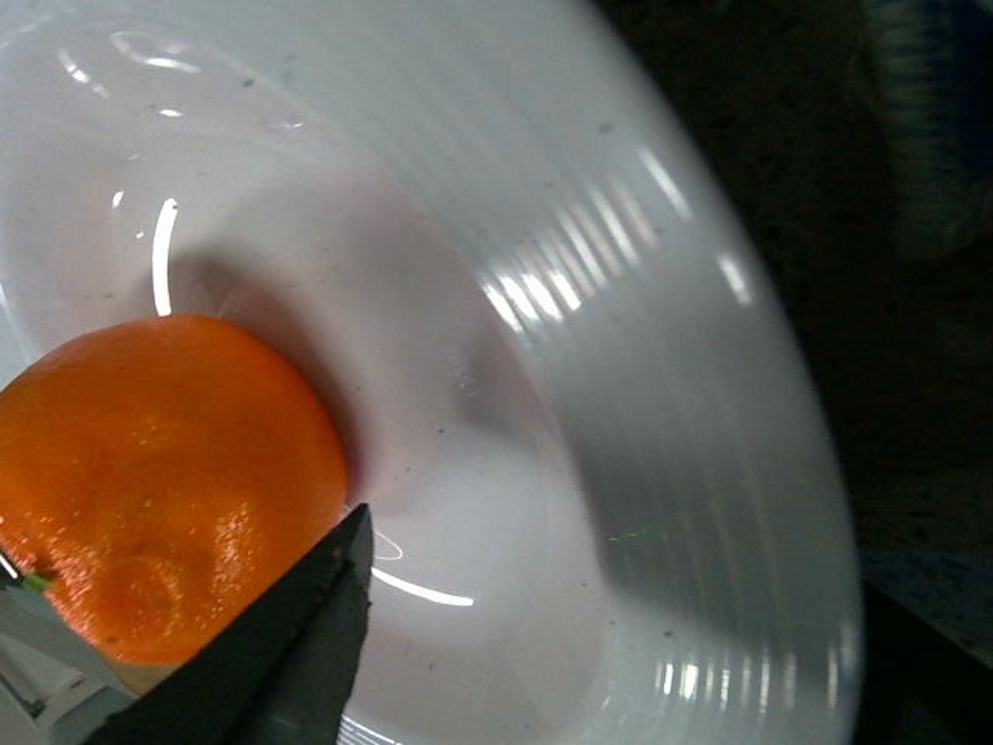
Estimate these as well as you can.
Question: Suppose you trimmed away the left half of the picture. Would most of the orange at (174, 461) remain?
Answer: No

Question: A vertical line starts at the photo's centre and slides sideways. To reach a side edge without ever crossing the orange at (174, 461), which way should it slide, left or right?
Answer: Right

